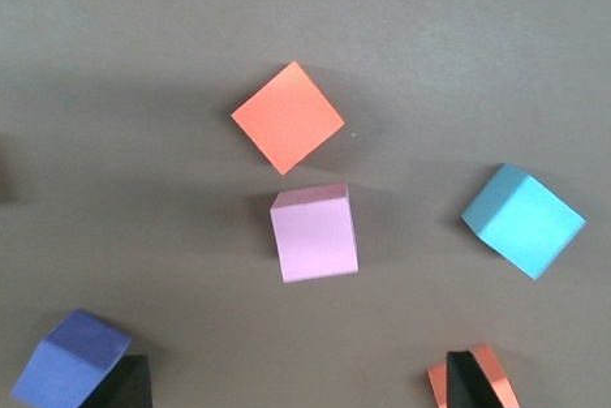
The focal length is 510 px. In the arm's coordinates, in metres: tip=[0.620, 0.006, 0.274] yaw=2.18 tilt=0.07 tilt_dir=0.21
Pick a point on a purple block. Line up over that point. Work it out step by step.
Purple block: at (310, 218)
Where the gripper would land: (323, 201)
Error right in the picture ≈ -0.009 m
Error up in the picture ≈ -0.013 m
Picture right, in the arm's axes = (cos(yaw), sin(yaw)) = (cos(2.18), sin(2.18)) = (-0.572, 0.820)
Picture up, in the arm's axes = (-sin(yaw), cos(yaw)) = (-0.820, -0.572)
Move = error right · picture right + error up · picture up = -0.009 · (-0.572, 0.820) + (-0.013) · (-0.820, -0.572) = (0.016, 0.000) m
Target = tip + move = (0.620, 0.006) + (0.016, 0.000) = (0.636, 0.006) m
Length of the move = √(0.016² + 0.000²) = 0.016 m
Lined up before the move (within 0.02 m)? 0.016 < 0.02, so yes
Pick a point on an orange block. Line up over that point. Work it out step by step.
Orange block: at (287, 117)
Where the gripper would land: (323, 201)
Error right in the picture ≈ -0.026 m
Error up in the picture ≈ 0.063 m
Picture right, in the arm's axes = (cos(yaw), sin(yaw)) = (cos(2.18), sin(2.18)) = (-0.572, 0.820)
Picture up, in the arm's axes = (-sin(yaw), cos(yaw)) = (-0.820, -0.572)
Move = error right · picture right + error up · picture up = -0.026 · (-0.572, 0.820) + 0.063 · (-0.820, -0.572) = (-0.037, -0.057) m
Target = tip + move = (0.620, 0.006) + (-0.037, -0.057) = (0.583, -0.051) m
Length of the move = √((-0.037)² + (-0.057)²) = 0.068 m
Lined up before the move (within 0.02 m)? 0.068 ≥ 0.02, so no
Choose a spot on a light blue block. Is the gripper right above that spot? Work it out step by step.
Light blue block: at (516, 215)
Where the gripper would land: (323, 201)
Error right in the picture ≈ 0.146 m
Error up in the picture ≈ -0.013 m
Picture right, in the arm's axes = (cos(yaw), sin(yaw)) = (cos(2.18), sin(2.18)) = (-0.572, 0.820)
Picture up, in the arm's axes = (-sin(yaw), cos(yaw)) = (-0.820, -0.572)
Move = error right · picture right + error up · picture up = 0.146 · (-0.572, 0.820) + (-0.013) · (-0.820, -0.572) = (-0.073, 0.127) m
Target = tip + move = (0.620, 0.006) + (-0.073, 0.127) = (0.547, 0.133) m
Length of the move = √((-0.073)² + 0.127²) = 0.146 m
Lined up (within 0.02 m)? 0.146 ≥ 0.02, so no
